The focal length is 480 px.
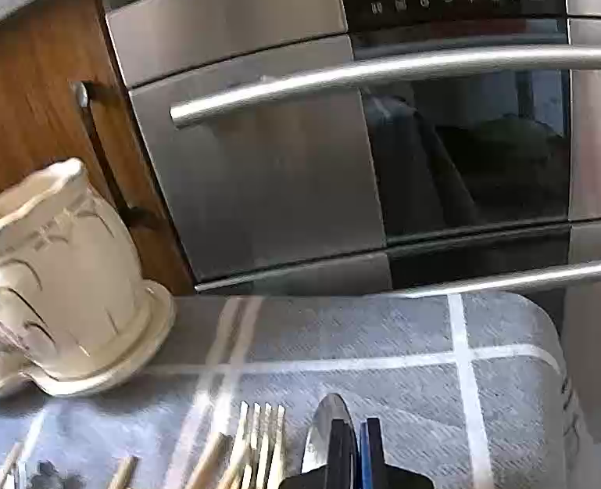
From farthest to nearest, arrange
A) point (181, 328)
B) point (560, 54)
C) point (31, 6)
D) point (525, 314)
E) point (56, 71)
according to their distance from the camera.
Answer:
point (56, 71) → point (31, 6) → point (560, 54) → point (181, 328) → point (525, 314)

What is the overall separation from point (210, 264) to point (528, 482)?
39.4cm

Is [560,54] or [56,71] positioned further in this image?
[56,71]

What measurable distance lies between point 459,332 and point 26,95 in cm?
43.9

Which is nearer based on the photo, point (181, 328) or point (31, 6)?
point (181, 328)

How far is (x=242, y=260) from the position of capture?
1.604 feet

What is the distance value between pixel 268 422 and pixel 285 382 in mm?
27

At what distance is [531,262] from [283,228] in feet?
0.850

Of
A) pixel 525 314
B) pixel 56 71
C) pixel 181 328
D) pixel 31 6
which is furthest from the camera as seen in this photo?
pixel 56 71

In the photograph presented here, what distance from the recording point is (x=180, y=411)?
0.755 feet

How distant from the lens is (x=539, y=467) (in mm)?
153

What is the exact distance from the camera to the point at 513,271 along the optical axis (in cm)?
46.9

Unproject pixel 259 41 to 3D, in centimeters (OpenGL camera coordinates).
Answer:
(-3.7, 17.2, -38.2)

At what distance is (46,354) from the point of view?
224 mm

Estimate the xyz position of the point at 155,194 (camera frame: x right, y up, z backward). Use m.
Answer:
(-0.142, 0.051, -0.456)

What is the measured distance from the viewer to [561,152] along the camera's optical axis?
40.7 centimetres

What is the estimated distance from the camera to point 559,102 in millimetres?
383

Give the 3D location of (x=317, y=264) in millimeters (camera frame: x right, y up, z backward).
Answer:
(17, -20, -483)

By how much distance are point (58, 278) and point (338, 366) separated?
0.474ft

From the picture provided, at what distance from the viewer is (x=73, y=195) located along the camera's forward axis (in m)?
0.219

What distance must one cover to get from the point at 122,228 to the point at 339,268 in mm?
270

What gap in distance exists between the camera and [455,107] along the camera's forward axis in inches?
15.71

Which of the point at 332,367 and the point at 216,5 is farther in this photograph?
the point at 216,5
